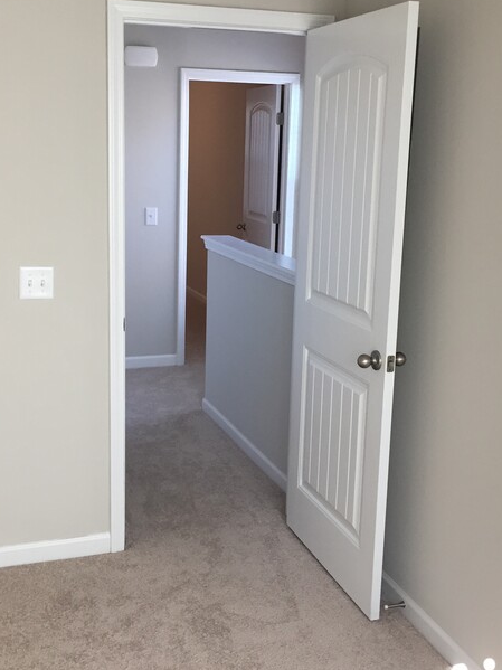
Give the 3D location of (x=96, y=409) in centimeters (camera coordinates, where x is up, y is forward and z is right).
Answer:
(-28, 305, -59)

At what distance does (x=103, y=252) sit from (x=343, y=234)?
870 mm

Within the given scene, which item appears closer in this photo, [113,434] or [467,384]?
[467,384]

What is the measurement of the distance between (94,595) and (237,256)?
1933 mm

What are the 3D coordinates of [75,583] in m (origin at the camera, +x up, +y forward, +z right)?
(-0.90, 2.94, -0.64)

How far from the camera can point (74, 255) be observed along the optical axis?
113 inches

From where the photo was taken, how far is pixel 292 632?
2.69m

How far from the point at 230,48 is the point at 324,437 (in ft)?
10.7

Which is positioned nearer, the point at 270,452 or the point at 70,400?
the point at 70,400

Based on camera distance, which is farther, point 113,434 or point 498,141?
point 113,434

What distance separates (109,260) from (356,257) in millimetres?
898

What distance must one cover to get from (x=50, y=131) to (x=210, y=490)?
1815 millimetres

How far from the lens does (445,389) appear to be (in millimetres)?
2555

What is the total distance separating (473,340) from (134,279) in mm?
3461

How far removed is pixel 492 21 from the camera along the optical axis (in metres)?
2.23

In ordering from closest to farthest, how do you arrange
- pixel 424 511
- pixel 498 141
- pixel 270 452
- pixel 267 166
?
pixel 498 141, pixel 424 511, pixel 270 452, pixel 267 166

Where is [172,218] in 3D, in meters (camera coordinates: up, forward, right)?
(0.80, 5.49, -0.54)

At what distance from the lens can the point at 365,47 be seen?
2.57m

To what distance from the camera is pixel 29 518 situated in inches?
120

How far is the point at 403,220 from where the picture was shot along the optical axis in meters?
2.47

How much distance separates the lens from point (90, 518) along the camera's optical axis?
10.3 ft

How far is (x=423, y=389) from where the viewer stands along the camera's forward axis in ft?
8.79

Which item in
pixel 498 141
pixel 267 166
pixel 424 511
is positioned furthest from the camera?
pixel 267 166
